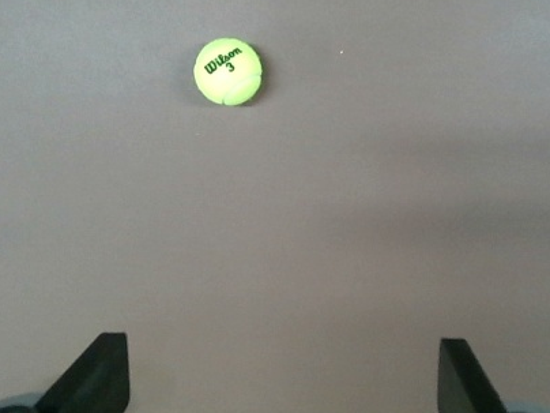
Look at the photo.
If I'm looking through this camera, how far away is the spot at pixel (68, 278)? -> around 0.644 meters
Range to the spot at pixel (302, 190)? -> around 0.606 meters
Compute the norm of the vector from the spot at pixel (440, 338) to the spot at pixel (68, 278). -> around 0.449 meters
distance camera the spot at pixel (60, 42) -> around 0.580 meters
